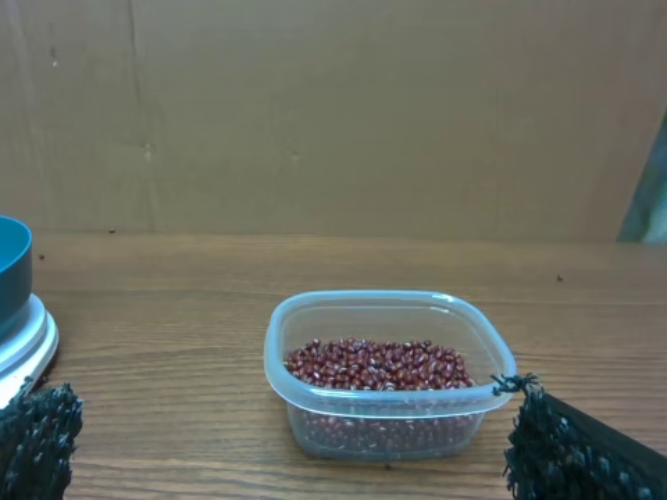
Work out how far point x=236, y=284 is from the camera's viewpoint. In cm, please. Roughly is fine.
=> 50
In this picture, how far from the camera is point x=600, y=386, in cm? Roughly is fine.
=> 39
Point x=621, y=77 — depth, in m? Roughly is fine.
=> 0.57
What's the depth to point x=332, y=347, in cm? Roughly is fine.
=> 35
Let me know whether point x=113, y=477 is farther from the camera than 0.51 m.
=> No
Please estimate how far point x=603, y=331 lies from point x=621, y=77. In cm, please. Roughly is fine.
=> 32
